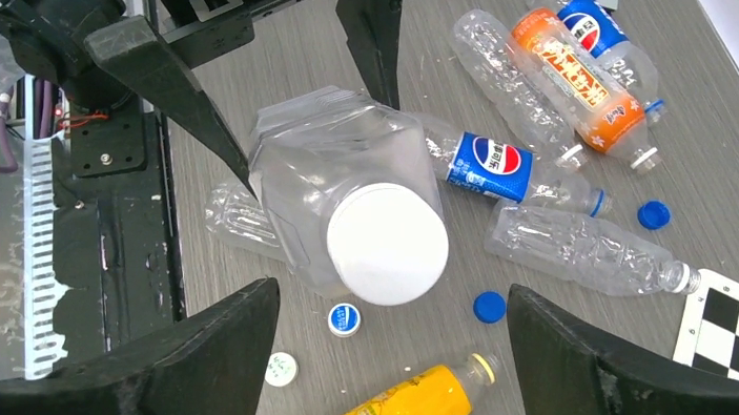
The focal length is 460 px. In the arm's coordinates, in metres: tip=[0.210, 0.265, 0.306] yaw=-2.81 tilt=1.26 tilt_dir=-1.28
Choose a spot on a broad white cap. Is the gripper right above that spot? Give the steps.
Broad white cap: at (387, 243)
Spot straight below the gripper: (387, 298)
Gap right in the image ≈ 0.000 m
Gap up in the image ≈ 0.017 m
Image right, in the arm's axes = (cos(yaw), sin(yaw)) = (cos(-2.81), sin(-2.81)) = (-0.946, -0.326)
Image up, in the arm's axes = (-sin(yaw), cos(yaw)) = (0.326, -0.946)
Move = gap right * image right + gap up * image up = 0.000 * (-0.946, -0.326) + 0.017 * (0.326, -0.946) = (0.006, -0.016) m
Goal = tip + move = (0.210, 0.265) + (0.006, -0.016) = (0.216, 0.249) m
Distance to move = sqrt(0.006^2 + (-0.016)^2) = 0.017 m
Lined up (within 0.02 m)? 0.017 < 0.02, so yes
